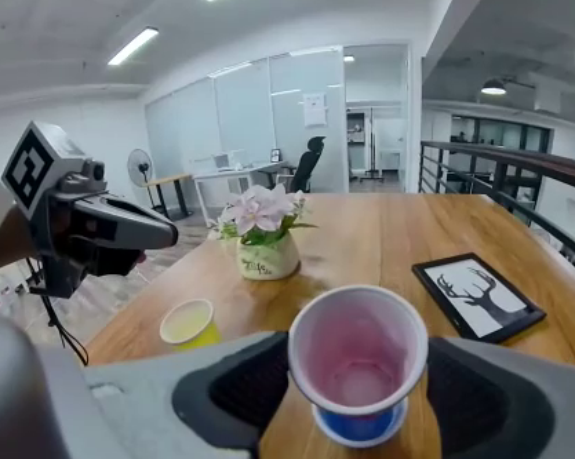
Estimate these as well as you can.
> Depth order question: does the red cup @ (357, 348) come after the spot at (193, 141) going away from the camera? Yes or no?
no
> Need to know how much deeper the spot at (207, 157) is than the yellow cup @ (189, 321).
around 2790 mm
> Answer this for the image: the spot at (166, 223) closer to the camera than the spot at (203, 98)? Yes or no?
yes
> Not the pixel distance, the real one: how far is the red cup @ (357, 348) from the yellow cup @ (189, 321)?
around 261 mm
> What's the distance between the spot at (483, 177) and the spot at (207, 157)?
around 6742 mm
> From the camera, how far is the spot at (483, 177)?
around 4137 mm
